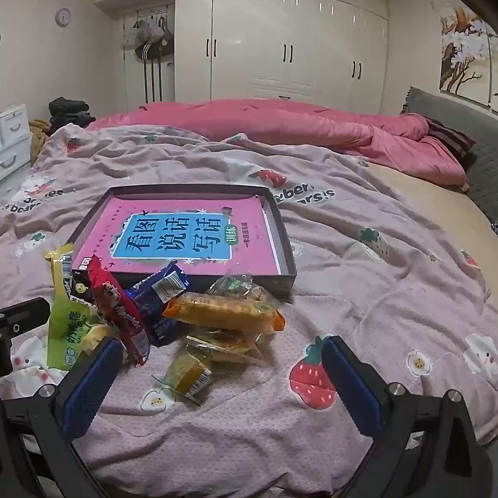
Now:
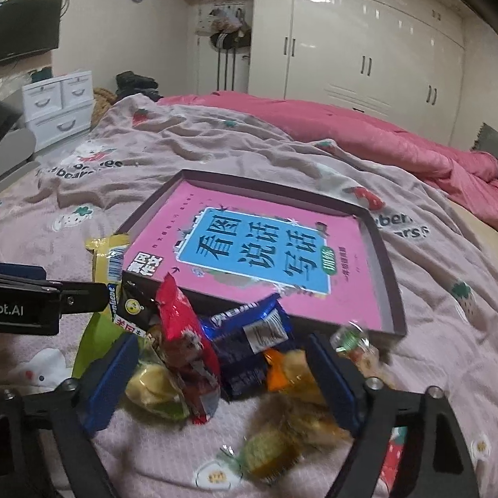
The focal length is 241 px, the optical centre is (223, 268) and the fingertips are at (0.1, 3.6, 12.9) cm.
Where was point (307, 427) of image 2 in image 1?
[207, 345]
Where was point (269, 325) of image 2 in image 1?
[169, 281]
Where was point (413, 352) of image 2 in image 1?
[313, 290]
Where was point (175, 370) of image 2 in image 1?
[109, 319]
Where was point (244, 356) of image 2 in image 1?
[157, 306]
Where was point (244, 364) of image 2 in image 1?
[159, 313]
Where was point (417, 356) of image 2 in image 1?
[317, 292]
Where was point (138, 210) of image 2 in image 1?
[79, 226]
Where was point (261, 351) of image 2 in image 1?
[168, 301]
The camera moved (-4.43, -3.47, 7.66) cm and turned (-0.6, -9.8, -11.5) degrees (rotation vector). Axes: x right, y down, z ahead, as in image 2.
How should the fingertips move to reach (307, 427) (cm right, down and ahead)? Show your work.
Match in image 1: (207, 345)
Lens distortion: too large to triangulate
Estimated depth ≈ 11.5 cm
Right of the camera ≈ 5.1 cm
Down from the camera ≈ 9.5 cm
From the fingertips = (right, down, depth) − fingertips = (5.1, 9.5, 11.5) − (0.1, 3.6, 12.9) = (5.0, 5.9, -1.4) cm
Between the fingers? no
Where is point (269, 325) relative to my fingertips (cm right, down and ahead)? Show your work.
Match in image 1: (169, 281)
Lens distortion: small
With the camera's turn undone = (169, 281) rotated by (0.6, 9.8, 11.5) degrees = (210, 272)
Shift in x = 210 − 269 = -59 px
Pixels from centre = 210 − 223 = -13 px
Depth = (focal length × move right − pixels from centre × move ahead) / shift = (241 × (-4.43) − (-13) × 7.66) / (-59) = (-1067.63 − (-99.58)) / (-59) = -968.05 / (-59) = 16.4 cm
Right of the camera ≈ 3.3 cm
Down from the camera ≈ 4.0 cm
From the fingertips = (right, down, depth) − fingertips = (3.3, 4.0, 16.4) − (0.1, 3.6, 12.9) = (3.2, 0.4, 3.5) cm
Between the fingers? no
